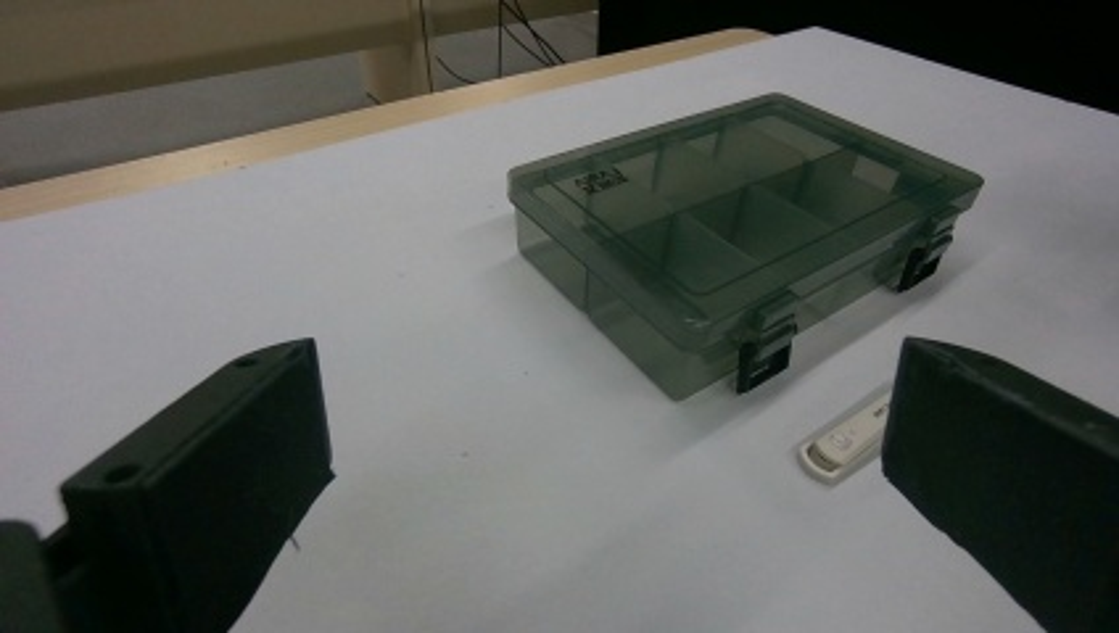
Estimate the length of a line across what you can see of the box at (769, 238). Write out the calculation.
Actual size ~ 21.5 cm
Opposite edges: (568, 296), (979, 179)
Size in pixels = sqrt((979 - 568)**2 + (296 - 179)**2) = 427 px
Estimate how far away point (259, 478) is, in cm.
7.3
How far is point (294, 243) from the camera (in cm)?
30.7
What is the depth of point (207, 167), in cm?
41.0
